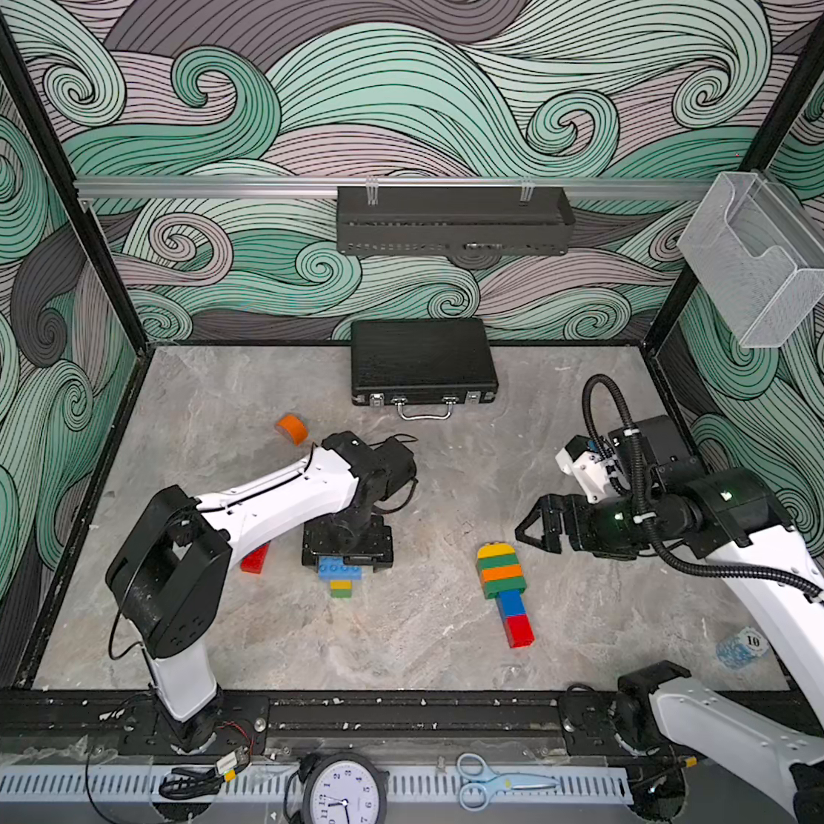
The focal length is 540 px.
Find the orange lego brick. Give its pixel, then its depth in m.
(489, 574), 0.873 m
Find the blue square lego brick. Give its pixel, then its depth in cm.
(511, 605), 84.2 cm
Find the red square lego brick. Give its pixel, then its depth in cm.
(519, 633), 81.3 cm
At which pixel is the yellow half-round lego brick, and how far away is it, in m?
(490, 548), 0.888 m
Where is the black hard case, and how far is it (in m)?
(423, 365), 1.227 m
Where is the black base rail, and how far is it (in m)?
(515, 722), 0.764 m
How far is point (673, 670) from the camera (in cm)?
66.7
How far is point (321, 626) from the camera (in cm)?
84.2
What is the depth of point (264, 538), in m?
0.522
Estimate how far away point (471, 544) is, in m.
0.925
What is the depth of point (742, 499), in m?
0.481
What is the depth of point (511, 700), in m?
0.782
